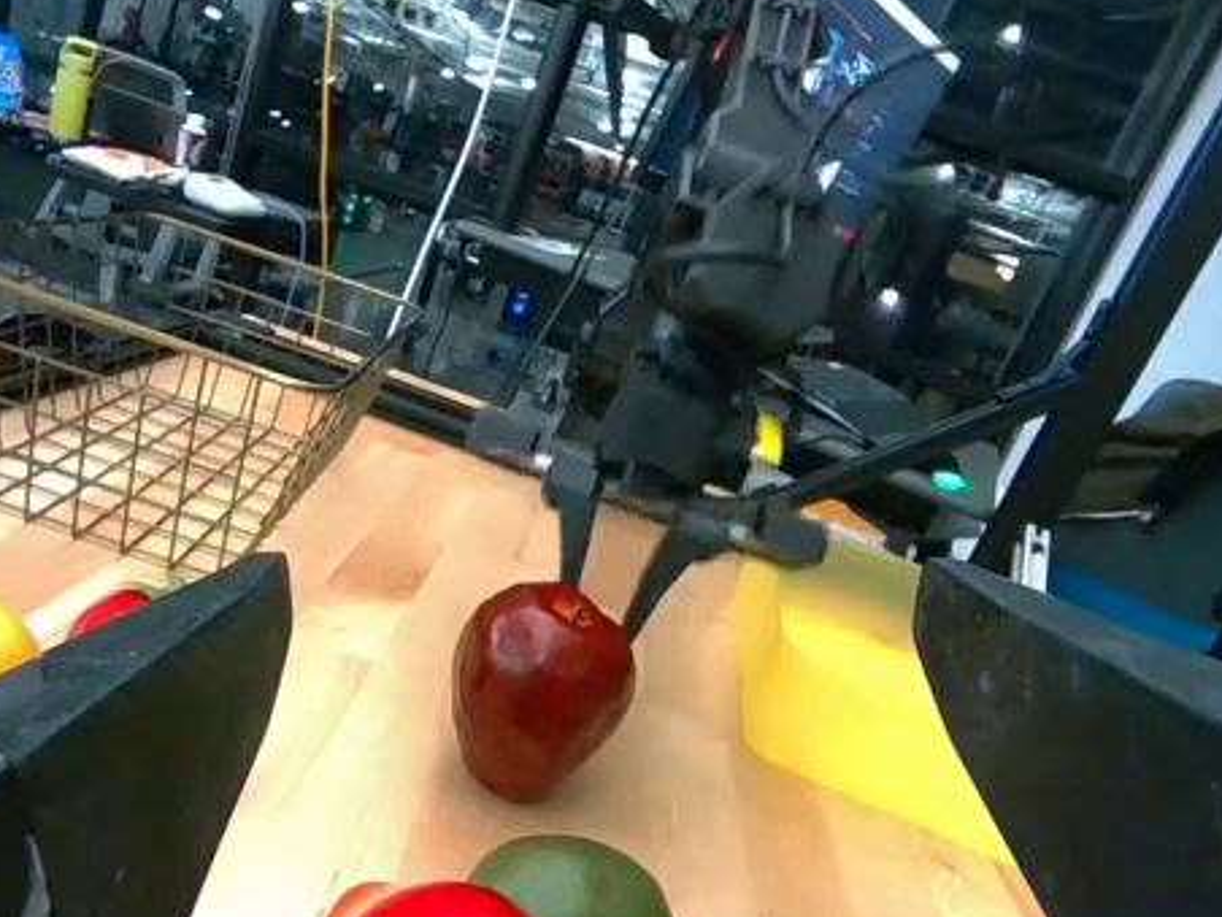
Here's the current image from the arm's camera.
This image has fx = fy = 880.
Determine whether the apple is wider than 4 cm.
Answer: Yes
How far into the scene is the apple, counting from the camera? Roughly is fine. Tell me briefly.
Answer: Looks like 34 cm.
